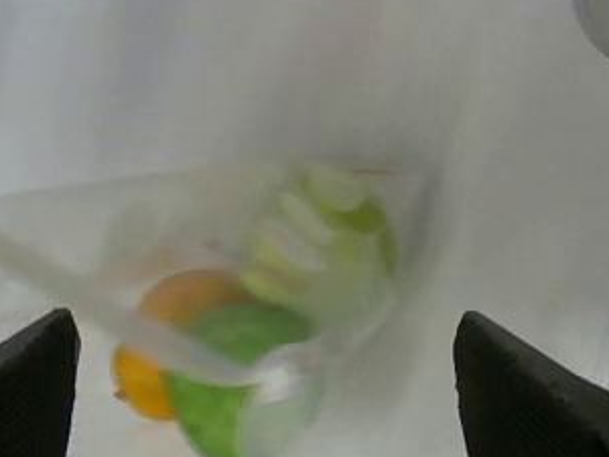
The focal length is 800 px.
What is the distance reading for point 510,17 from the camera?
427 mm

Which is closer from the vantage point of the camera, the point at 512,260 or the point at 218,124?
the point at 512,260

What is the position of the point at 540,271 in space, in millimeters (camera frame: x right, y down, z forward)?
(120, 19, 409)

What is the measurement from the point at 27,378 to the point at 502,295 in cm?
33.7

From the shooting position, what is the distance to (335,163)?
1.538 feet

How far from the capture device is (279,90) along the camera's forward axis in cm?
49.1

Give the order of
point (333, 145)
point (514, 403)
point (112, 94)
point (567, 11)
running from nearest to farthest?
point (514, 403) < point (567, 11) < point (333, 145) < point (112, 94)

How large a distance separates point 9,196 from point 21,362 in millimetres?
524

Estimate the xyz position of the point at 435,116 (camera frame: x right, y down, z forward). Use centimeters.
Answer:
(7.1, -6.5, 44.2)

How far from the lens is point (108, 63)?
1.822ft

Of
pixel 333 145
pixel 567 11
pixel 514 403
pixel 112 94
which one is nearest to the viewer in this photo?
pixel 514 403

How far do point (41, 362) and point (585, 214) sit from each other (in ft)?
1.10

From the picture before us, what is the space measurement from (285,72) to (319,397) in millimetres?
198

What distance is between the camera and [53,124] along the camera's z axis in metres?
0.58

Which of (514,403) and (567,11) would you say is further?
(567,11)

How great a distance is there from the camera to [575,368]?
1.305 ft

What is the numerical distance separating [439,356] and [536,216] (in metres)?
0.09

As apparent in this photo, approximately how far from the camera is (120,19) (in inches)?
21.75

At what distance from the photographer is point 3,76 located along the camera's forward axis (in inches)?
23.90

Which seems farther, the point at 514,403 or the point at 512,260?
the point at 512,260

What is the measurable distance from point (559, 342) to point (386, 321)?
0.09 m

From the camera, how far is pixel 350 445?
453 millimetres

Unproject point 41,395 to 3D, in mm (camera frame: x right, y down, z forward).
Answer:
(-40, 24, 117)
